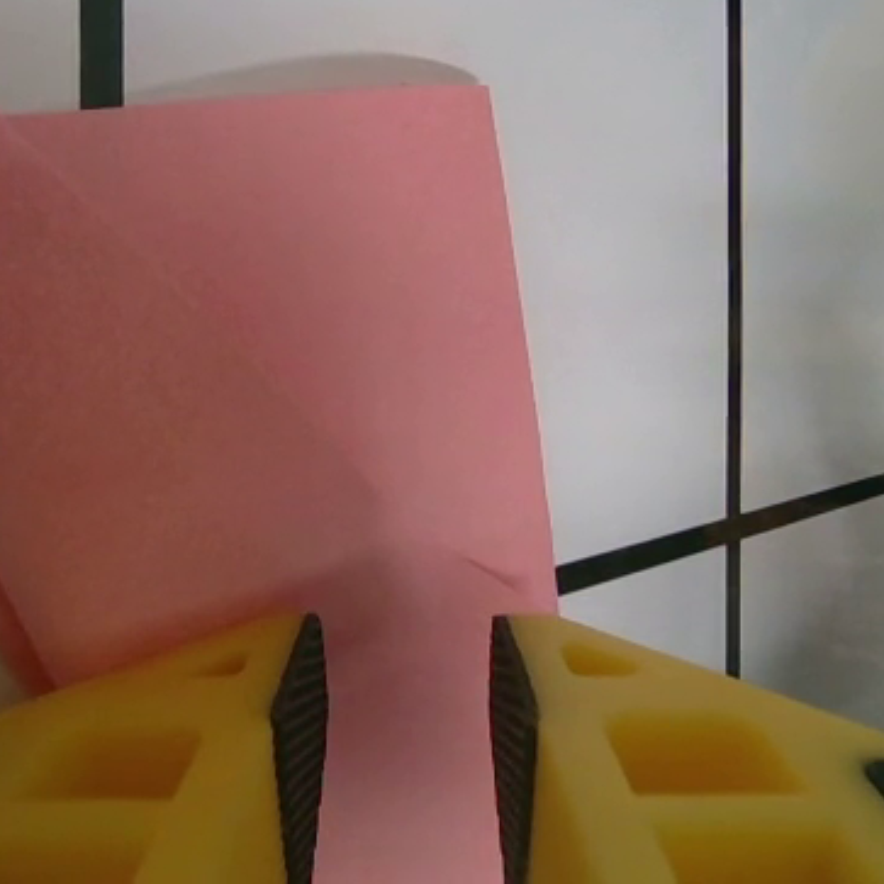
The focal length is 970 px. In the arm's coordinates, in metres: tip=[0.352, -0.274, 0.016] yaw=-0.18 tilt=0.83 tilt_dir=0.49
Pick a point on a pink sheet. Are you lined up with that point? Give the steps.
Pink sheet: pixel (188, 359)
Where the gripper would land if lowered straight down: (358, 636)
Offset right in the image: about -0.020 m
Offset up in the image: about 0.029 m
Image right, in the arm's axes = (cos(yaw), sin(yaw)) = (cos(-0.18), sin(-0.18)) = (0.984, -0.179)
Image up, in the arm's axes = (-sin(yaw), cos(yaw)) = (0.179, 0.984)
Move = offset right * image right + offset up * image up = -0.020 * (0.984, -0.179) + 0.029 * (0.179, 0.984) = (-0.014, 0.032) m
Target = tip + move = (0.352, -0.274) + (-0.014, 0.032) = (0.338, -0.242) m
Distance to move = sqrt((-0.014)^2 + 0.032^2) = 0.035 m
Lined up (within 0.02 m)? 0.035 >= 0.02, so no
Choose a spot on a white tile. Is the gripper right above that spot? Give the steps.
White tile: pixel (860, 49)
Where the gripper would land if lowered straight down: (358, 636)
Offset right in the image: about 0.112 m
Offset up in the image: about 0.081 m
Image right, in the arm's axes = (cos(yaw), sin(yaw)) = (cos(-0.18), sin(-0.18)) = (0.984, -0.179)
Image up, in the arm's axes = (-sin(yaw), cos(yaw)) = (0.179, 0.984)
Move = offset right * image right + offset up * image up = 0.112 * (0.984, -0.179) + 0.081 * (0.179, 0.984) = (0.125, 0.060) m
Target = tip + move = (0.352, -0.274) + (0.125, 0.060) = (0.477, -0.214) m
Distance to move = sqrt(0.125^2 + 0.060^2) = 0.139 m
Lined up (within 0.02 m)? 0.139 >= 0.02, so no
